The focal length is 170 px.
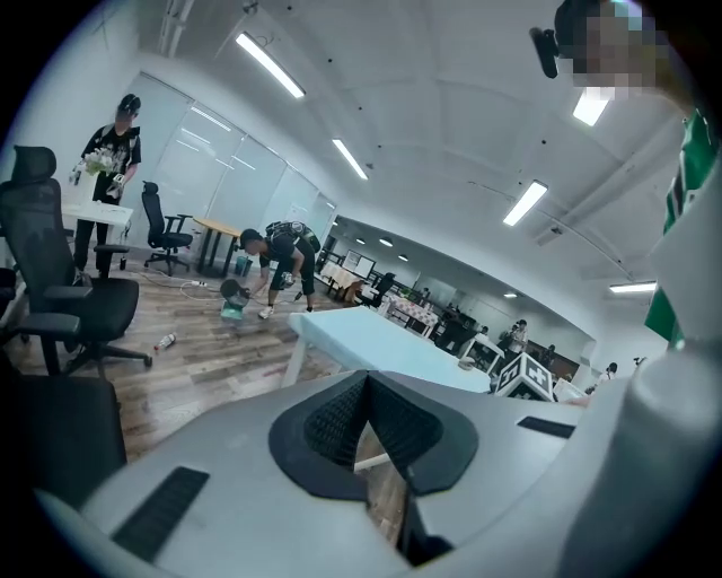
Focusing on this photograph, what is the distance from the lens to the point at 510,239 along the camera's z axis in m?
3.038

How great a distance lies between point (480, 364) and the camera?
12.066ft

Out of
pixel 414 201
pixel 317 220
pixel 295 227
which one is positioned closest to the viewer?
pixel 295 227

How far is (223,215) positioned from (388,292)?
3642 mm

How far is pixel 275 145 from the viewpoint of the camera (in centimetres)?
243.8

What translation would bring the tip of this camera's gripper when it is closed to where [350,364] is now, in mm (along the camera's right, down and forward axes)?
(-67, 256, 555)

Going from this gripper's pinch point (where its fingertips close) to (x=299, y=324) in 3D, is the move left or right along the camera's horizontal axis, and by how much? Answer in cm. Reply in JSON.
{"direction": "left", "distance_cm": 31.3}

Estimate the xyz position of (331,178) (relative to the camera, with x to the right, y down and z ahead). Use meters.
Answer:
(-0.879, -2.896, 3.987)

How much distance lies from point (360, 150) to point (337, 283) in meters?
3.166

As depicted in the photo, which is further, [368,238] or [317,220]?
[368,238]

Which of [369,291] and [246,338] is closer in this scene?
[246,338]

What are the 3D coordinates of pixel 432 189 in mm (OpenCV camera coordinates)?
(1666, -2448, 3667)

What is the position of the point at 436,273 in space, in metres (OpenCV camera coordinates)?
(2.082, -0.441, 4.741)

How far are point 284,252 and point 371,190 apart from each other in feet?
12.166

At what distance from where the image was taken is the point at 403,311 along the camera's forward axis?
304.6 centimetres

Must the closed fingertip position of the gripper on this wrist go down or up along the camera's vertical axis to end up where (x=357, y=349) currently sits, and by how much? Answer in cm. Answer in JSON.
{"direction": "down", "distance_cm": 20.5}

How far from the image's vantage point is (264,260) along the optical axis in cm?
179.3

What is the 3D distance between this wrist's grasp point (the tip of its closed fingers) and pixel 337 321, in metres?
0.817

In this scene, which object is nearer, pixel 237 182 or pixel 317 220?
pixel 237 182

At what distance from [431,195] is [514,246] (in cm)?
227.1

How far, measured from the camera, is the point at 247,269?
269.3 cm

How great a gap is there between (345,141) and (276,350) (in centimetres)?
421.9

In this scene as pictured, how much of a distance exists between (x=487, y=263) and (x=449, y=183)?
6.403ft

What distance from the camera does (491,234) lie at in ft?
10.517

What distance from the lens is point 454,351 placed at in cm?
265.3

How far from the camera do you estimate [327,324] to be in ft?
2.627

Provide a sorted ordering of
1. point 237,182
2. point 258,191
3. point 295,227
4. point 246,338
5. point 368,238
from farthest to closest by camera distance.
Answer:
point 368,238 → point 258,191 → point 237,182 → point 295,227 → point 246,338
